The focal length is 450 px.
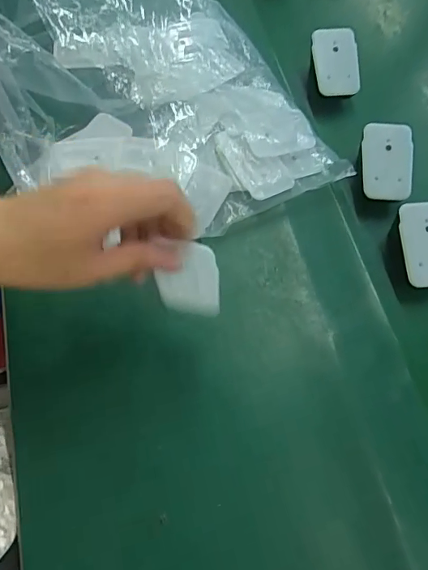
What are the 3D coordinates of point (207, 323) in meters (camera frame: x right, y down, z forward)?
(-0.005, 0.031, 0.367)

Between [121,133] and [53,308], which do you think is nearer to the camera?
[53,308]

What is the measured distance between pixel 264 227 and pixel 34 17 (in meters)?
0.30

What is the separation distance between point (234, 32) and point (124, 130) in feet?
0.50

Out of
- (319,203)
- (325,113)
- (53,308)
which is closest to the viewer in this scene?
(53,308)

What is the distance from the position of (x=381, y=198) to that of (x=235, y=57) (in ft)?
0.63

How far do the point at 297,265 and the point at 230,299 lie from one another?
6.3 centimetres

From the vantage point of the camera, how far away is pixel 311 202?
39.9cm

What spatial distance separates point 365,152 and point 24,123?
0.930 ft

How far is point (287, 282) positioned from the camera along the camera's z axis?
0.37 meters

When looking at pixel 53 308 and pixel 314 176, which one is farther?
pixel 314 176

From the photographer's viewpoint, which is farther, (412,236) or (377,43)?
(377,43)

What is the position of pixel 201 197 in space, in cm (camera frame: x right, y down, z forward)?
(-1.1, -7.4, 38.1)

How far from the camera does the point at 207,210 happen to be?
1.283 ft

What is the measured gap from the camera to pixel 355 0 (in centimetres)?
53.9

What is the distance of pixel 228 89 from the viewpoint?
0.43m

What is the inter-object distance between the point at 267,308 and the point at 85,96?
0.864 feet

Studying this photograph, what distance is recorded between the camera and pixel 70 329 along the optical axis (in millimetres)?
367

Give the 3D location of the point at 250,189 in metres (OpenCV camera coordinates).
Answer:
(0.031, -0.082, 0.383)

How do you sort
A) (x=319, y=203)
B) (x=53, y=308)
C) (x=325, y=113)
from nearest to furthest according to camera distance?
1. (x=53, y=308)
2. (x=319, y=203)
3. (x=325, y=113)

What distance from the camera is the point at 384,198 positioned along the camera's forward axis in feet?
1.28

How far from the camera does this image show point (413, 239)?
359mm

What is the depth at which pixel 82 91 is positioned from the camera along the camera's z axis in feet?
1.38
